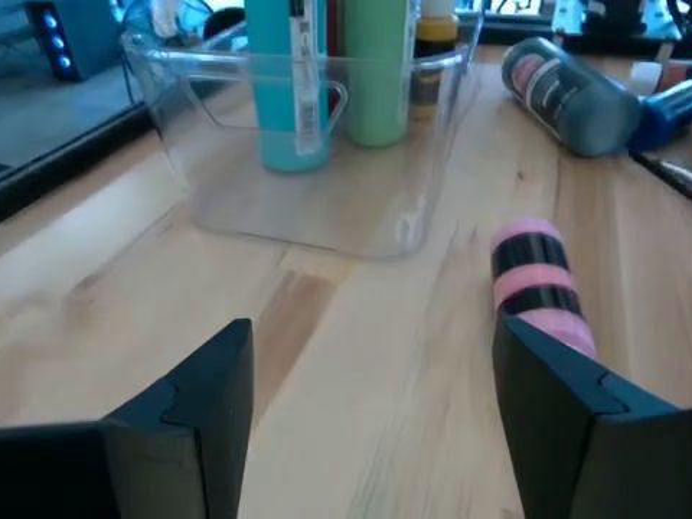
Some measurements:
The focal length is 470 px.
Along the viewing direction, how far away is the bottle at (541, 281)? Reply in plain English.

The bottle at (541, 281) lies at roughly 7.8 inches from the camera.

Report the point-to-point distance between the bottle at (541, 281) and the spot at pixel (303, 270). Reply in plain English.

distance from the bottle at (541, 281) to the spot at pixel (303, 270) is roughly 4.6 inches

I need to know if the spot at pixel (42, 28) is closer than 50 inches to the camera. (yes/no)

No.

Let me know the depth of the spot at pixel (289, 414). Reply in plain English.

From the viewpoint of this photo, the spot at pixel (289, 414) is 7.2 inches away.

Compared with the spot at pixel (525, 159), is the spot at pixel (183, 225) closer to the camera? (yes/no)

Yes.

